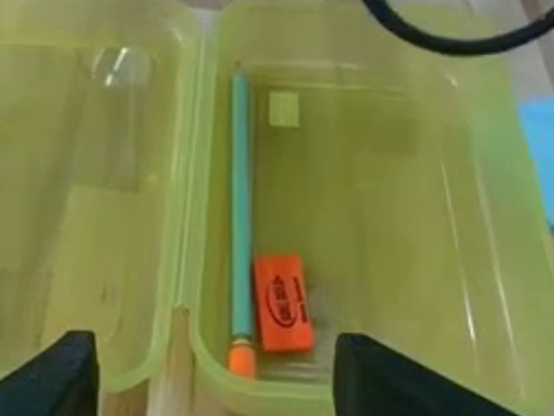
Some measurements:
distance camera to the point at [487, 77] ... 0.387 metres
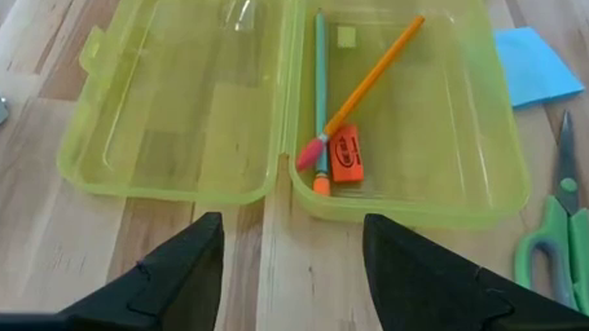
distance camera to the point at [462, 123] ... 0.326 metres
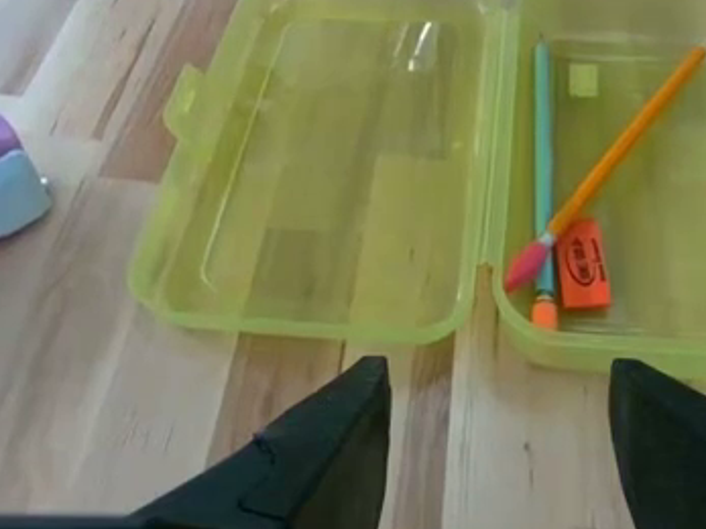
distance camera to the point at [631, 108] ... 0.330 metres
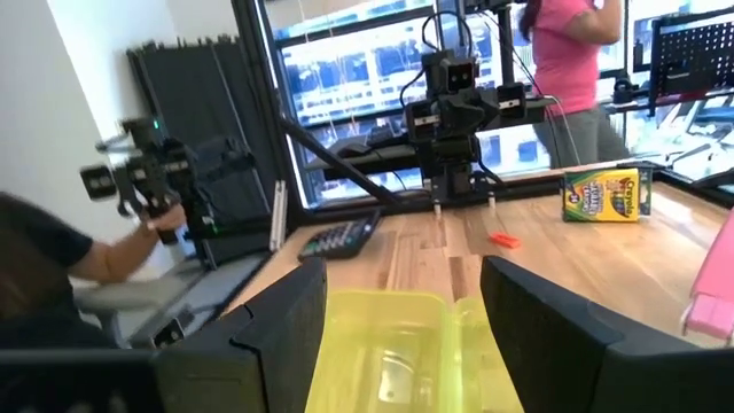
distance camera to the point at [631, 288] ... 0.411 metres
